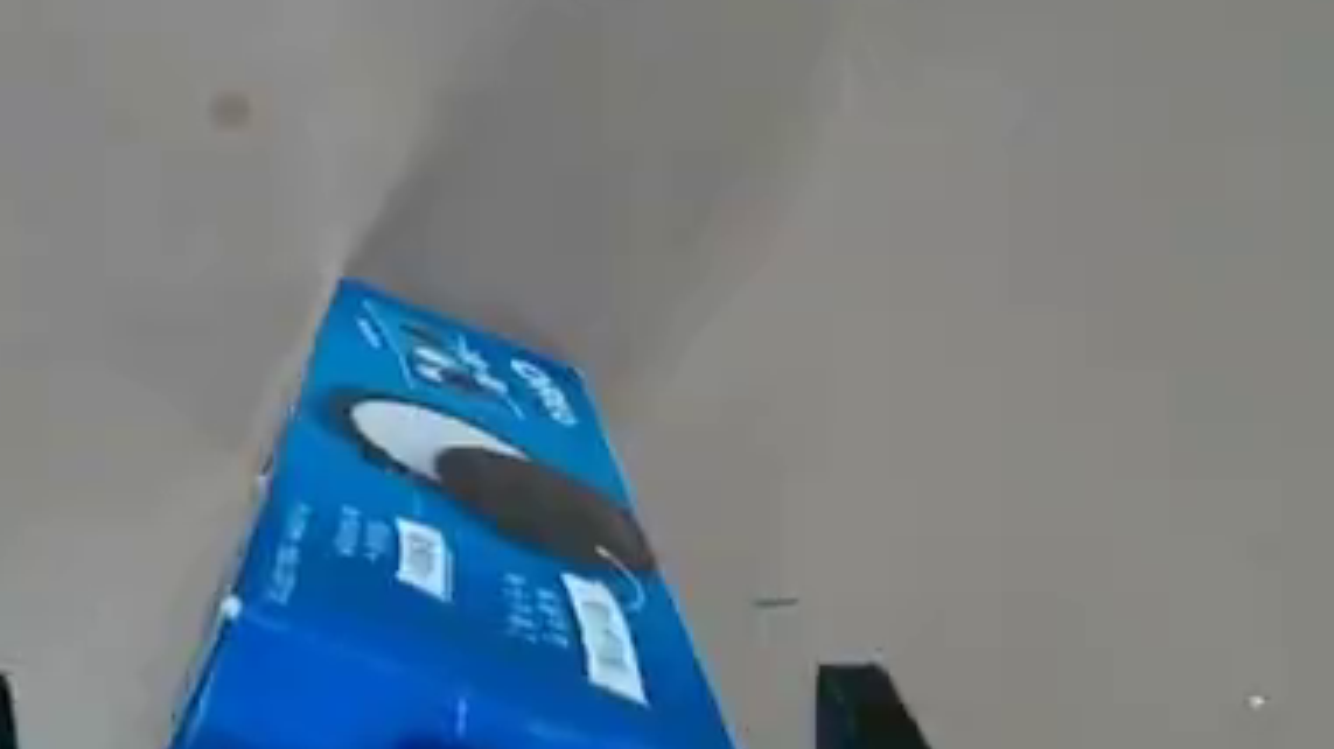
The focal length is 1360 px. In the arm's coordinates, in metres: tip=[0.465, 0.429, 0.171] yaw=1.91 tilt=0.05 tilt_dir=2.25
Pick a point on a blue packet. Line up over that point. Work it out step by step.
Blue packet: pixel (446, 712)
Going straight down, the gripper lands at: (427, 679)
Offset right in the image ≈ 0.002 m
Offset up in the image ≈ 0.003 m
Image right, in the arm's axes = (cos(yaw), sin(yaw)) = (cos(1.91), sin(1.91)) = (-0.333, 0.943)
Image up, in the arm's axes = (-sin(yaw), cos(yaw)) = (-0.943, -0.333)
Move = offset right × image right + offset up × image up = 0.002 × (-0.333, 0.943) + 0.003 × (-0.943, -0.333) = (-0.003, 0.001) m
Goal = tip + move = (0.465, 0.429) + (-0.003, 0.001) = (0.462, 0.430) m
Length of the move = √((-0.003)² + 0.001²) = 0.003 m
Already lined up (within 0.02 m)? 0.003 < 0.02, so yes
